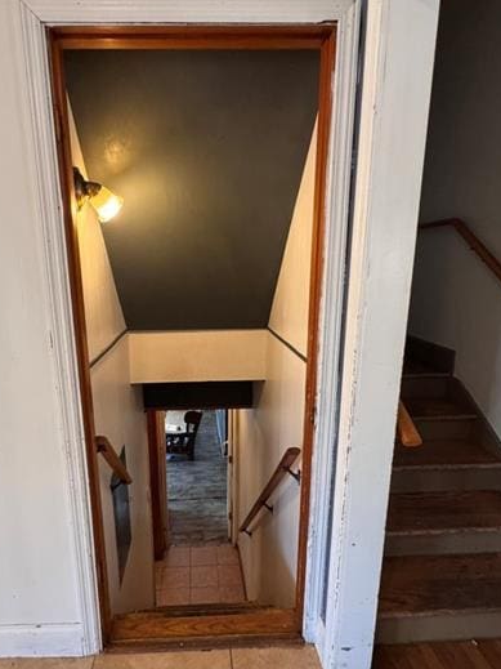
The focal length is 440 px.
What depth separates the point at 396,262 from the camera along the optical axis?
4.01ft

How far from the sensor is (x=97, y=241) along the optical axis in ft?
6.49

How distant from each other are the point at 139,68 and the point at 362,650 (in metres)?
2.11

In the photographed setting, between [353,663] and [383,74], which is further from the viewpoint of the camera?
[353,663]

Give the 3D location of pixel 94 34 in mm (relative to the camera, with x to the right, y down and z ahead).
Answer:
(-429, -809, 1203)

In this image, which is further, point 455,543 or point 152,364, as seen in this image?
point 152,364

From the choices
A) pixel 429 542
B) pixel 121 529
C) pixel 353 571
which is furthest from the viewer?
pixel 121 529

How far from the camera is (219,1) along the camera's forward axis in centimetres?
120

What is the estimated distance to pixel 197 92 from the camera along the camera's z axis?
162cm

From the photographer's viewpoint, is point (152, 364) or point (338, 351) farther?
point (152, 364)

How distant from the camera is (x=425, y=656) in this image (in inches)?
64.4

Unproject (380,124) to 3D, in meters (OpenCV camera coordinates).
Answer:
(0.31, -0.52, 1.16)

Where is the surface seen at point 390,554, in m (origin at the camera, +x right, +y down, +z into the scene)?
(0.61, 0.98, 1.96)

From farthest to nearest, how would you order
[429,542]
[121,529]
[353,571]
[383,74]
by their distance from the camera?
[121,529]
[429,542]
[353,571]
[383,74]

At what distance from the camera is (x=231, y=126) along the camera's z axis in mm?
1727

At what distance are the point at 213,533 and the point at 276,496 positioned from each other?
360 centimetres

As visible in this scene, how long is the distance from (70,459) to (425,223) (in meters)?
2.70

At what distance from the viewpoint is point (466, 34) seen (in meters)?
2.73

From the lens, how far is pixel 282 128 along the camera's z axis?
1747 millimetres

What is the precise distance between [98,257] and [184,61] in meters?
0.88

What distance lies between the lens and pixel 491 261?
2.32 m

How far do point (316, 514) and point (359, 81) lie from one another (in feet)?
4.35

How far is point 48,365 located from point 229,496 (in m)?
4.88
